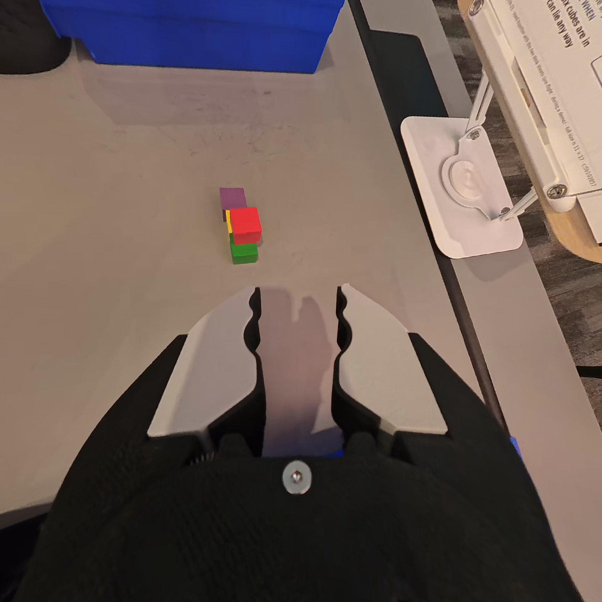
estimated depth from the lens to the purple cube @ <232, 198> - 26.1 cm.
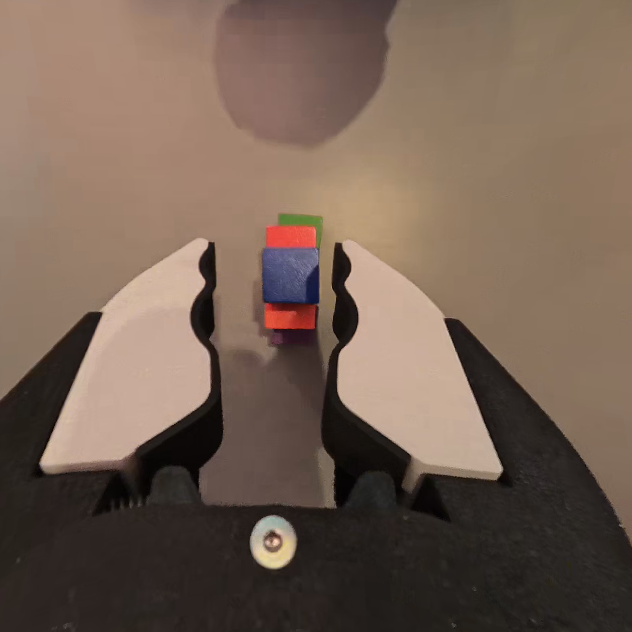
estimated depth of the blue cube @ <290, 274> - 17.2 cm.
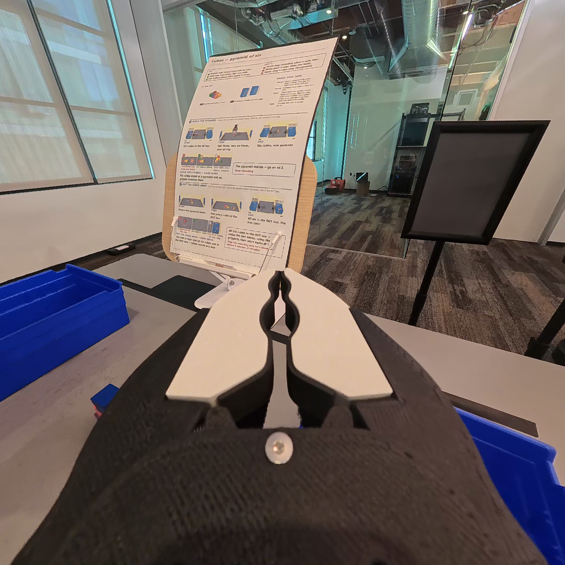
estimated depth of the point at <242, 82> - 46.1 cm.
